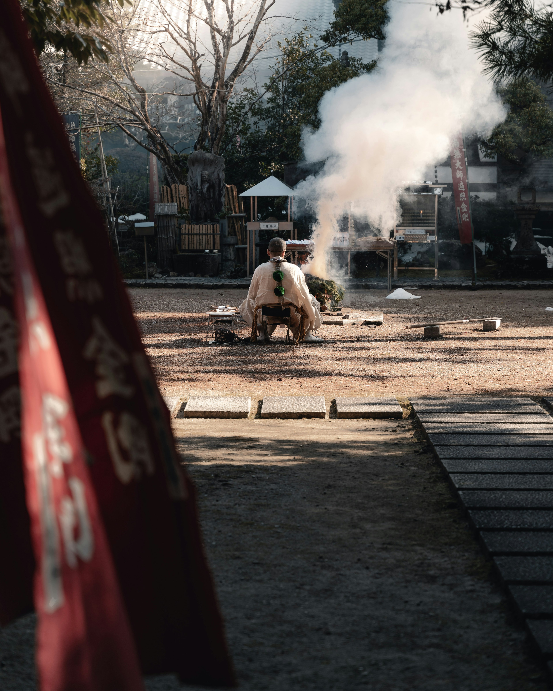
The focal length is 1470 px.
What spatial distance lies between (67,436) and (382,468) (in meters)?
5.94

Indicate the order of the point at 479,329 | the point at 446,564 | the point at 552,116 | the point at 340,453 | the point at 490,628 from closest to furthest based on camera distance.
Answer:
the point at 490,628
the point at 446,564
the point at 340,453
the point at 479,329
the point at 552,116

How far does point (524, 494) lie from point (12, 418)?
4.05 m

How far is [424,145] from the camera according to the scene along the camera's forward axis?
3356cm

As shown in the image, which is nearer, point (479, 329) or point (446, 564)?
point (446, 564)

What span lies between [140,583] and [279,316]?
1509 cm

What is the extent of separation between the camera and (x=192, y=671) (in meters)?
2.45

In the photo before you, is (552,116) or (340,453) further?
(552,116)

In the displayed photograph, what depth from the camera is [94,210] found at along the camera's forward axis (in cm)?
263

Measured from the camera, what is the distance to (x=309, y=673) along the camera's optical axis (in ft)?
13.5

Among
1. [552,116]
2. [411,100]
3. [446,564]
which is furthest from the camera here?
[552,116]

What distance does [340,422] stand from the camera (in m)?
10.4

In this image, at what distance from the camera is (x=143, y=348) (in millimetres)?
2635

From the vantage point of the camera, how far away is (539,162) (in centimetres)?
4034

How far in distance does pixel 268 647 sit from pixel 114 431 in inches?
84.7

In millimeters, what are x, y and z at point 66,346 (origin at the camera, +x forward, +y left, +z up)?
(2420, 346, -2)

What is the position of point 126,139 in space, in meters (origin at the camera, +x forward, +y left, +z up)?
(64.37, 6.56, 9.05)

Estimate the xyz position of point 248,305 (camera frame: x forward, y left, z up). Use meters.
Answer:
(17.86, 0.35, 0.49)

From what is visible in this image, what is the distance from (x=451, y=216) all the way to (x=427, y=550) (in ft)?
112

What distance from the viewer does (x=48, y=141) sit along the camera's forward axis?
260cm

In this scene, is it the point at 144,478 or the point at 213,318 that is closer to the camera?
the point at 144,478

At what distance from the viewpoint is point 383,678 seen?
4.06 m

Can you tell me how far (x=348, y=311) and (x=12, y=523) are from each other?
2107 centimetres
